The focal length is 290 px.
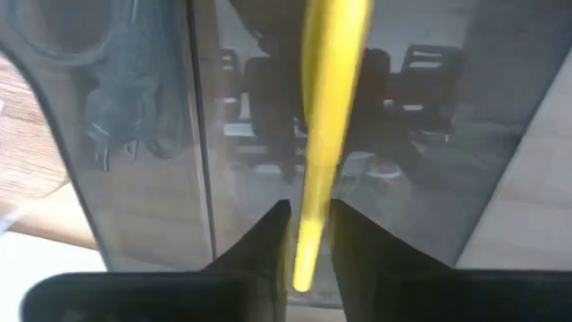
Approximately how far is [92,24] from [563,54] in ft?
0.482

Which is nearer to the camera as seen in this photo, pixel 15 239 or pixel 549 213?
pixel 549 213

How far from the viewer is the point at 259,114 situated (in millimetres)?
123

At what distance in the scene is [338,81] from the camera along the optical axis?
0.076m

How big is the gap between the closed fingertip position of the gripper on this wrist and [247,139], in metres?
0.045

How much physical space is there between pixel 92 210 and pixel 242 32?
6.04 inches

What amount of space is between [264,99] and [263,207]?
5.7 centimetres

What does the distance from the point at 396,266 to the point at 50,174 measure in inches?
5.67

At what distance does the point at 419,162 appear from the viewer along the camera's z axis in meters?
0.118

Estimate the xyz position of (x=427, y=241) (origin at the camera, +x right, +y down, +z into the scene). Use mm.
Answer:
(68, 37, 136)

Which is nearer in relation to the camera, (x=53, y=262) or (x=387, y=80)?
(x=387, y=80)

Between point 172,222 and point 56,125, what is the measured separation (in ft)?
0.268

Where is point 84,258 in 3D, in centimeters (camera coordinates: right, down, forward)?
(-14.2, 6.8, 20.4)

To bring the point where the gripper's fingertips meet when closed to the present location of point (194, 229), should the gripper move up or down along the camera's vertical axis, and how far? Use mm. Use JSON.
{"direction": "down", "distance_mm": 21}

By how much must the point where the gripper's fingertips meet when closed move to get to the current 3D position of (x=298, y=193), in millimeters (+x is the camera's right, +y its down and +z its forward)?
(-3, -3, 30)

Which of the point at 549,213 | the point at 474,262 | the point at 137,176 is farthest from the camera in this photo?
the point at 137,176

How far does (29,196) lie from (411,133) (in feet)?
0.577

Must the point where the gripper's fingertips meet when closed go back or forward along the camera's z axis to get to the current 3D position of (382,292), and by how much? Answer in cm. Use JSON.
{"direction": "back", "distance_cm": 4.5}

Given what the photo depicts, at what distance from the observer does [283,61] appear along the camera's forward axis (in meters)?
0.110

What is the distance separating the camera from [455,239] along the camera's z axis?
0.132m

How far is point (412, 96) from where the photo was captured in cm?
10.6

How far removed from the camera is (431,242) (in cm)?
13.6

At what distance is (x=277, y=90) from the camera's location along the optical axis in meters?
0.116

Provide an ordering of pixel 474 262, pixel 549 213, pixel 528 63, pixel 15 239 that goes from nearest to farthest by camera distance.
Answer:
1. pixel 528 63
2. pixel 549 213
3. pixel 474 262
4. pixel 15 239

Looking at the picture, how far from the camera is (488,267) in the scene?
0.135 meters

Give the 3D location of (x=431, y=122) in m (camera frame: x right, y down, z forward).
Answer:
(0.056, -0.015, 0.109)

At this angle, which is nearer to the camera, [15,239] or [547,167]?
[547,167]
